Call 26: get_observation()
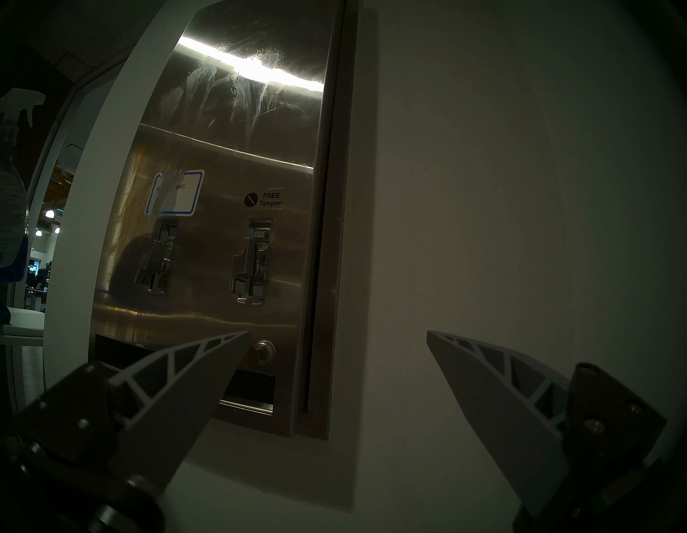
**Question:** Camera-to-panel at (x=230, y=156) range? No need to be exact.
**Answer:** Along the camera's viewing axis, the panel at (x=230, y=156) is 29 cm out.

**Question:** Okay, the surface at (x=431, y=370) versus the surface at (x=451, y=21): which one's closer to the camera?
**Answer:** Between the surface at (x=451, y=21) and the surface at (x=431, y=370), the nearer to the camera turns out to be the surface at (x=431, y=370).

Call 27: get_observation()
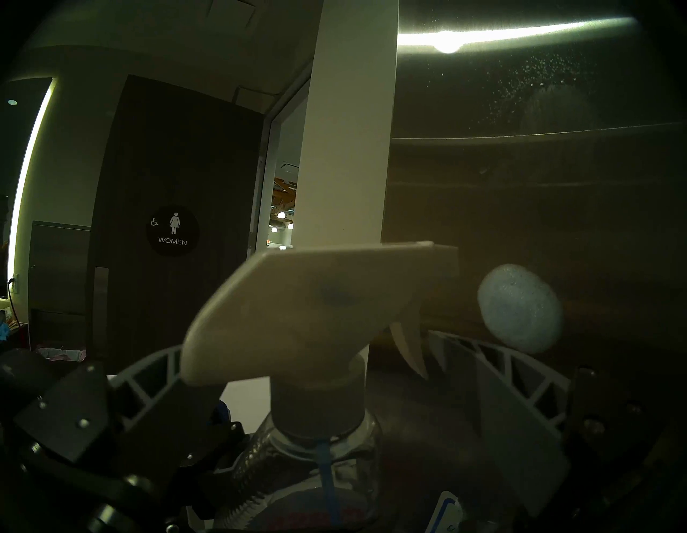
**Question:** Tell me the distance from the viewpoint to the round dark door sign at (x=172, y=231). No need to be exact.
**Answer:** The round dark door sign at (x=172, y=231) lies at roughly 144 cm from the camera.

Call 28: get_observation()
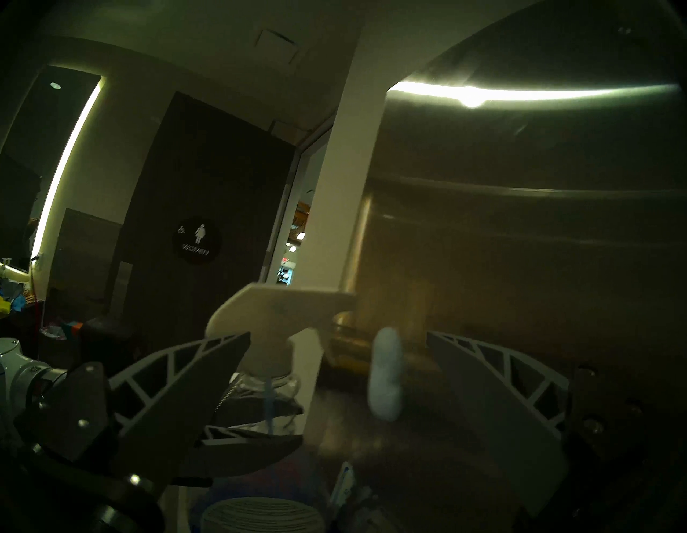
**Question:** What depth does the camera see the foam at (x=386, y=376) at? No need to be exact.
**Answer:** Relative to the camera, the foam at (x=386, y=376) sits at a depth of 19 cm.

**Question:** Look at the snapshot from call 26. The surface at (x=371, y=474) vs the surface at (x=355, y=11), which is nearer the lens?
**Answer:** In the comparison between the surface at (x=371, y=474) and the surface at (x=355, y=11), the closer to the camera is the surface at (x=371, y=474).

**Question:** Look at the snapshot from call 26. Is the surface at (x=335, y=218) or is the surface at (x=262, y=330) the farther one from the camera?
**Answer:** Of the pair the surface at (x=335, y=218) and the surface at (x=262, y=330), the one farther out is the surface at (x=335, y=218).

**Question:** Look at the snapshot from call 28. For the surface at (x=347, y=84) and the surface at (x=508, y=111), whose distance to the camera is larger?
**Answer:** From the camera's viewpoint, the farther of the surface at (x=347, y=84) and the surface at (x=508, y=111) is the surface at (x=347, y=84).

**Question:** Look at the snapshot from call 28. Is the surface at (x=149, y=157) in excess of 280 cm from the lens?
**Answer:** No.

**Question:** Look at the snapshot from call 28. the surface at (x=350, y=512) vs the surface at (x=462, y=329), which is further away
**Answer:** Checking the surface at (x=350, y=512) against the surface at (x=462, y=329), the farther from the camera turns out to be the surface at (x=350, y=512).

